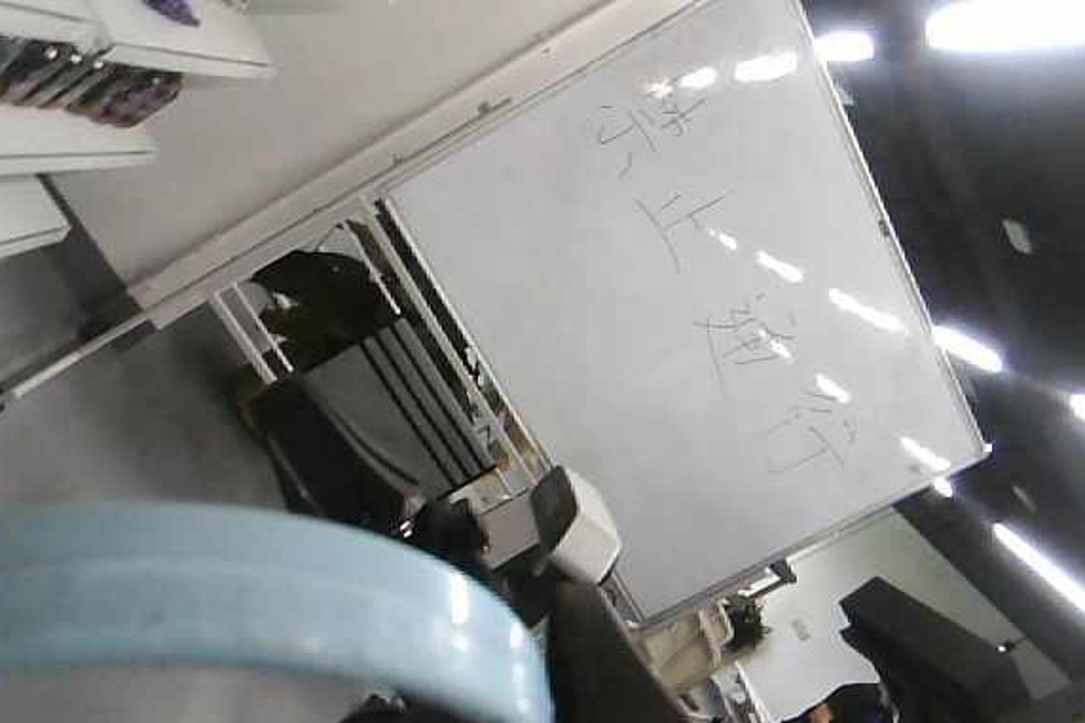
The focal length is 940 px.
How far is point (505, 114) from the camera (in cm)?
186.3
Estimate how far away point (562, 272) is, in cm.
195.1
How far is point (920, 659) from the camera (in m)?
1.688
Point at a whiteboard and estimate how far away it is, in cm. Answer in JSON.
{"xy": [659, 247], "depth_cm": 196.2}
